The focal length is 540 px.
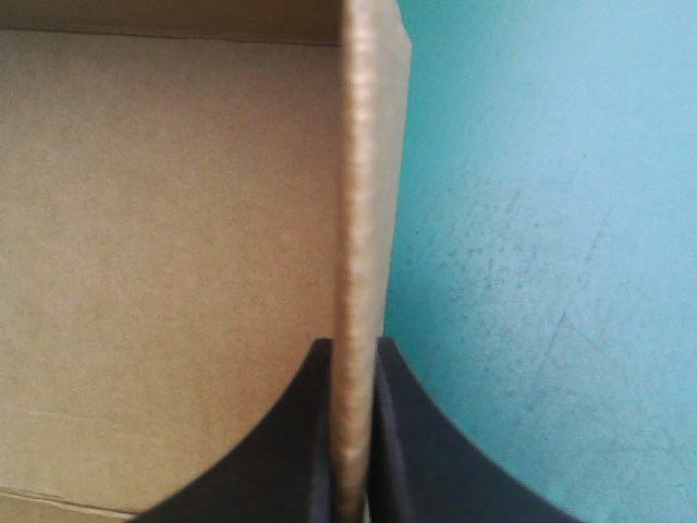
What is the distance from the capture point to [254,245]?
172 millimetres

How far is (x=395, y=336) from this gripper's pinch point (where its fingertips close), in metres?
0.17

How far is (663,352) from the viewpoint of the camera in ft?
0.83

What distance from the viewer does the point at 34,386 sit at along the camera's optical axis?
0.19 m

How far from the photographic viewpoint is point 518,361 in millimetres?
268

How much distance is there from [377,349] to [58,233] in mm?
123

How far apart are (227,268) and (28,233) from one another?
67 mm

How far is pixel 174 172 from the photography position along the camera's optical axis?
171 millimetres

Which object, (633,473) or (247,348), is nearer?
(247,348)

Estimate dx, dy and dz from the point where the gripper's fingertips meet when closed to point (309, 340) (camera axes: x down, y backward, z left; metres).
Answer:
(0.002, -0.054, 0.014)

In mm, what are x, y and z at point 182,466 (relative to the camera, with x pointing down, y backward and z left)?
(80, -188, 57)

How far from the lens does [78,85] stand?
0.17 m

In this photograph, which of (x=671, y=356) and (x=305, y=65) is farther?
(x=671, y=356)

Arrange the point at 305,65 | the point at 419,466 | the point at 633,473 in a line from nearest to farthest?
the point at 419,466, the point at 305,65, the point at 633,473

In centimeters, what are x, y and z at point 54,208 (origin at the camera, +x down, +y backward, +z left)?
(-0.9, -17.6, 9.5)

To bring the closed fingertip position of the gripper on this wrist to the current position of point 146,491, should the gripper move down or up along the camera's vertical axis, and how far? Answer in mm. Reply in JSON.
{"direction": "down", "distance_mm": 58}

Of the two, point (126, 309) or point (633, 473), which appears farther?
point (633, 473)

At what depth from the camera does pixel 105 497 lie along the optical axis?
7.66 inches

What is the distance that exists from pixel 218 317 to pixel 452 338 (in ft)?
0.47

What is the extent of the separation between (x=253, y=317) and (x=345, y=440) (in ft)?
0.30

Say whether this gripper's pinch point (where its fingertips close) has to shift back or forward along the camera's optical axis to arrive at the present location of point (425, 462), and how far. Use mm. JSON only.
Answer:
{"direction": "back", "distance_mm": 49}

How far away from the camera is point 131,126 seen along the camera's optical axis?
0.17 meters

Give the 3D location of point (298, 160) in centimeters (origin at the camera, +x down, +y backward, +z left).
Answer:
(-2.4, -16.8, 1.5)

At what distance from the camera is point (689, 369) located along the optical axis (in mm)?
249

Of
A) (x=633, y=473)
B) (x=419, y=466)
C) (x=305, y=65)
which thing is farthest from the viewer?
(x=633, y=473)

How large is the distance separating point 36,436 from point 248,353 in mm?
86

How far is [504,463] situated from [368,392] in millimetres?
197
